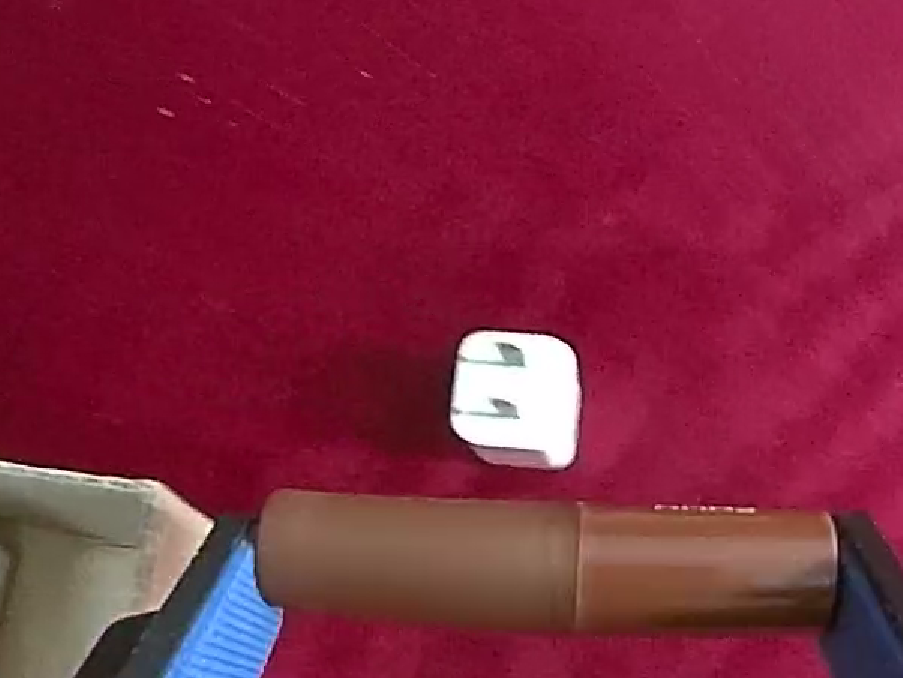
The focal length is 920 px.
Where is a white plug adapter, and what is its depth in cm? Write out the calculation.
Pixel: (513, 399)
Endpoints: (511, 467), (521, 331)
Size in pixels = √((521 - 511)² + (467 - 331)²) = 136 px
Actual size ≈ 3.3 cm
Depth = focal length × actual size / size in pixels = 920 × 3.3 / 136 = 22.3 cm
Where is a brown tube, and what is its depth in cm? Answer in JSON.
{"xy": [551, 567], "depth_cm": 10.2}
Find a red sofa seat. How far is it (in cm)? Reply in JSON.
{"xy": [866, 174], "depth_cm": 26.8}
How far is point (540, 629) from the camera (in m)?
0.103
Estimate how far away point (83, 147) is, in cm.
28.1
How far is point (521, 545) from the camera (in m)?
0.103
